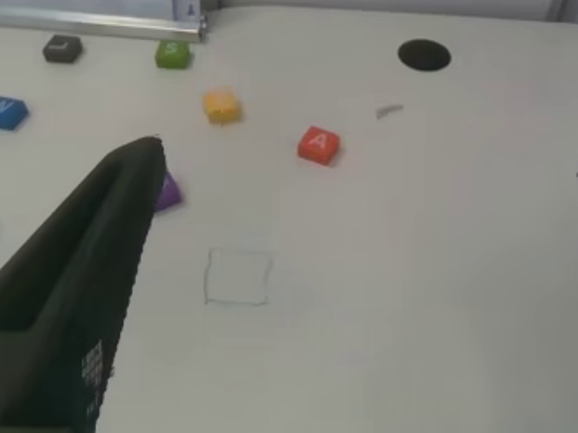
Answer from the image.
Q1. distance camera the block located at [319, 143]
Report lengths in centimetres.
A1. ~51.4 cm.

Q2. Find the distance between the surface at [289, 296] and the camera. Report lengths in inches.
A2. ~17.3 in.

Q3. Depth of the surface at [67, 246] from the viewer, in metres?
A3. ~0.094 m.

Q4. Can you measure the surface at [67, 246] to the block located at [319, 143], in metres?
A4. ~0.431 m.

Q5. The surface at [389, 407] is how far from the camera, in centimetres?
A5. ~38.4 cm.

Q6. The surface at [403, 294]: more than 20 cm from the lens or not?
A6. Yes.

